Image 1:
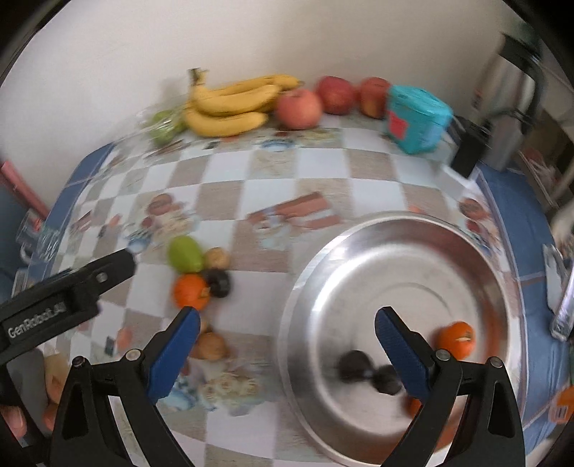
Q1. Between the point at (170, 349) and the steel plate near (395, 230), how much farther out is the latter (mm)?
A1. 120 millimeters

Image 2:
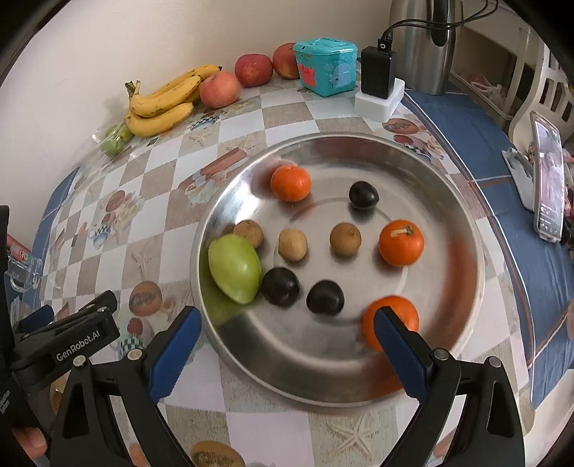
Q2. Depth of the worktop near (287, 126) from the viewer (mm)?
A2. 256 millimeters

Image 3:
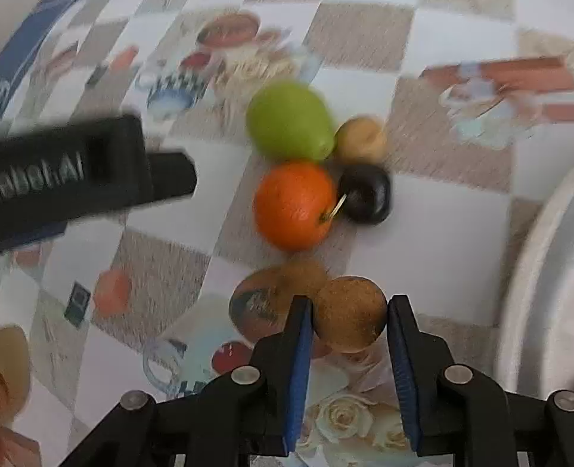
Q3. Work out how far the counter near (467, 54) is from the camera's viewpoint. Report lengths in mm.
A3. 171 millimeters

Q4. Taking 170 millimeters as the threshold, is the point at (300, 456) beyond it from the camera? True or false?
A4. false

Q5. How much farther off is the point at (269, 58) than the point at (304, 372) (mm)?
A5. 121 millimeters

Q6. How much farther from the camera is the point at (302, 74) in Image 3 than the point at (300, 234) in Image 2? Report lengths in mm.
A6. 31 millimeters

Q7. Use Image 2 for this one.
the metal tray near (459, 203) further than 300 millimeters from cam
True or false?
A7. false

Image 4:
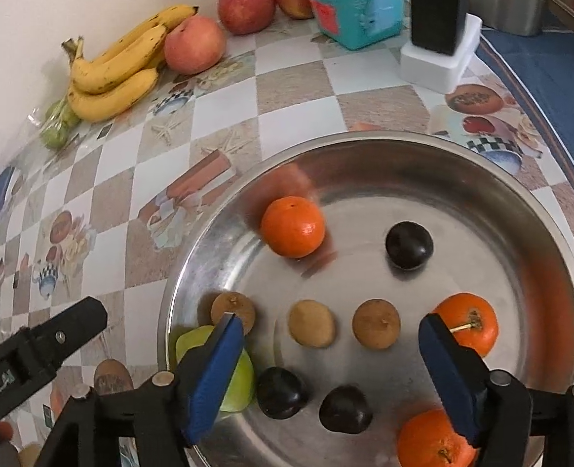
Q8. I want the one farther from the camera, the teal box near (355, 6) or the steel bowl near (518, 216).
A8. the teal box

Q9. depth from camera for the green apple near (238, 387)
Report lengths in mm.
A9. 138 millimeters

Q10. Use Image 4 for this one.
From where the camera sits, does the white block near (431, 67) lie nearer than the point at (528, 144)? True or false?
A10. false

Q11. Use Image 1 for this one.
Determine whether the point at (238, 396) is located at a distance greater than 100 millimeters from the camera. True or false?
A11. true

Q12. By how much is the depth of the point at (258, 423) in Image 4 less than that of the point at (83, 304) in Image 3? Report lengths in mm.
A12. 44 millimeters

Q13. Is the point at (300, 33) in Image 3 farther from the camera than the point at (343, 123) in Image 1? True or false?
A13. false

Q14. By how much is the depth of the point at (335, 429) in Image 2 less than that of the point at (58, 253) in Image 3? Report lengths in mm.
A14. 99 millimeters

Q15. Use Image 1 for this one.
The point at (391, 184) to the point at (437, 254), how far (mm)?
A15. 106 millimeters

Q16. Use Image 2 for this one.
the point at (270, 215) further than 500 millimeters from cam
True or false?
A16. false

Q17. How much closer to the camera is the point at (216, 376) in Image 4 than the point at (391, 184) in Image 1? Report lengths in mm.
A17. 159 millimeters

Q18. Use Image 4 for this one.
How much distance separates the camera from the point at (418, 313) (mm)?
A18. 152 millimeters

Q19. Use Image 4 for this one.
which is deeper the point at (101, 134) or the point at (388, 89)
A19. the point at (101, 134)

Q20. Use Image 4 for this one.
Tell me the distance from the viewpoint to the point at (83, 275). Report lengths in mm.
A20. 242 millimeters

